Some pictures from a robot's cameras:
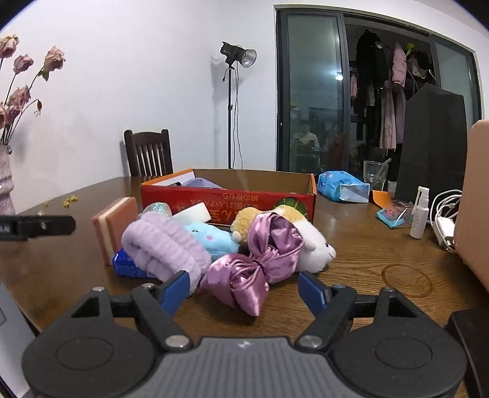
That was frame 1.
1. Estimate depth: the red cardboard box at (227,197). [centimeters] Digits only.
36
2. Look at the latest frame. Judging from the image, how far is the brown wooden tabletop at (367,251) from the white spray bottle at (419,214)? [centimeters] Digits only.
15
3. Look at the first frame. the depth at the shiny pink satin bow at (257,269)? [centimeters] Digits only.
20
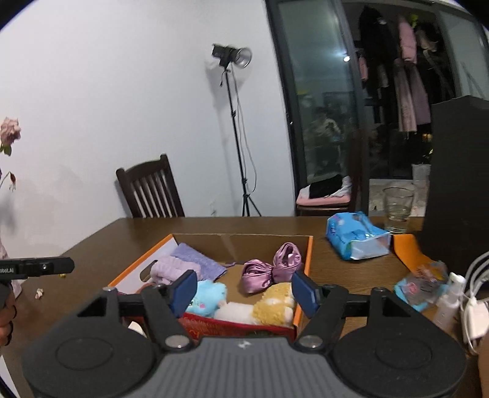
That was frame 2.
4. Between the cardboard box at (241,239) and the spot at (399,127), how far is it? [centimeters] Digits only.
305
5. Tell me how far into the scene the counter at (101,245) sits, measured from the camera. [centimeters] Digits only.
71
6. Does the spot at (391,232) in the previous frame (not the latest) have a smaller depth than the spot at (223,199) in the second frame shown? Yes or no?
Yes
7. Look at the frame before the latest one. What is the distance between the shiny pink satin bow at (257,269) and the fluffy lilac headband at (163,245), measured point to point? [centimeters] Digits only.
9
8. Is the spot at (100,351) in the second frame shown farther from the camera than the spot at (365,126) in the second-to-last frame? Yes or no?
No
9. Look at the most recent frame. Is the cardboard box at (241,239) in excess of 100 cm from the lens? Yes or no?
No
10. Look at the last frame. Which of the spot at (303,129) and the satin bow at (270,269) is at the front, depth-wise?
satin bow at (270,269)
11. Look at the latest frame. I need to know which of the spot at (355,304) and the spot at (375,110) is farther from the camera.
spot at (375,110)
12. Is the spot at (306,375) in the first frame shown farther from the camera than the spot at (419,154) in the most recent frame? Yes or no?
No
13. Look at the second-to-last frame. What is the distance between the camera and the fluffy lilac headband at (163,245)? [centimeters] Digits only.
21
